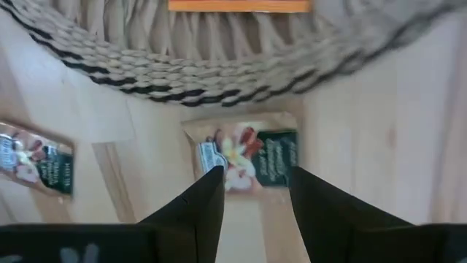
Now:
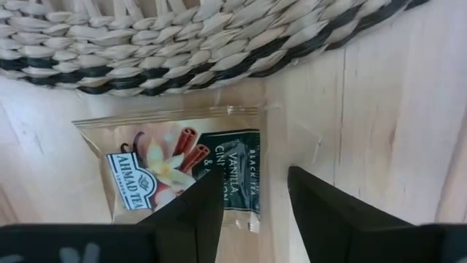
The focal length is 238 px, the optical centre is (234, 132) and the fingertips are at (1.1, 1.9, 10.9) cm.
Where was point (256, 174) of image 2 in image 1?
[295, 161]
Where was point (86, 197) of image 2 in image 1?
[180, 173]
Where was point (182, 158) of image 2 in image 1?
[244, 147]
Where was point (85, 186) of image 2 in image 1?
[180, 165]
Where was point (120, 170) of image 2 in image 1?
[205, 154]
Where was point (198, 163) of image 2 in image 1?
[255, 151]
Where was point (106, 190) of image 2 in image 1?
[194, 168]
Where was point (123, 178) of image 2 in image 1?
[206, 160]
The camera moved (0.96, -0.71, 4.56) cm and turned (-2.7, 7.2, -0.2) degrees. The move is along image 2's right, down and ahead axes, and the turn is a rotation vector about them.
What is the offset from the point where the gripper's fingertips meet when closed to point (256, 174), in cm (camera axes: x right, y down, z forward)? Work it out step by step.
Same point in image 1: (295, 161)
Lens distortion: small
Corrected for the turn = (295, 161) rotated by (2.7, -7.2, 0.2) degrees = (264, 149)
Parallax in y = 149 - 174 = -25 px
Pixels from centre = 149 - 132 = 17 px
Depth = (focal length × move down - pixels from centre × move ahead) / parallax = (238 × (-0.71) - 17 × 4.56) / (-25) = (-168.98 - 77.52) / (-25) = -246.5 / (-25) = 9.9 cm
Right of the camera = (x - centre x) × depth / focal length = (256 - 234) × 9.9 / 238 = 0.9 cm
Down from the camera = (y - centre y) × depth / focal length = (174 - 132) × 9.9 / 238 = 1.7 cm
From the fingertips = (right, down, depth) - fingertips = (0.9, 1.7, 9.9) - (1.1, 1.9, 10.9) = (-0.2, -0.2, -1.0) cm
Would closing now pinch that exact spot? yes
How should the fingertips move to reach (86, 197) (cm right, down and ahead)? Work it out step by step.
Same point in image 1: (180, 173)
Lens distortion: small
Corrected for the turn = (180, 173) rotated by (2.7, -7.2, 0.2) degrees = (148, 163)
Parallax in x = 148 - 86 = 62 px
Pixels from centre = 148 - 234 = -86 px
Depth = (focal length × move right - pixels from centre × move ahead) / parallax = (238 × 0.96 - (-86) × 4.56) / 62 = (228.48 - (-392.16)) / 62 = 620.64 / 62 = 10.0 cm
Right of the camera = (x - centre x) × depth / focal length = (86 - 234) × 10.0 / 238 = -6.2 cm
Down from the camera = (y - centre y) × depth / focal length = (197 - 132) × 10.0 / 238 = 2.7 cm
From the fingertips = (right, down, depth) - fingertips = (-6.2, 2.7, 10.0) - (1.1, 1.9, 10.9) = (-7.3, 0.8, -0.9) cm
Would closing now pinch that exact spot? no
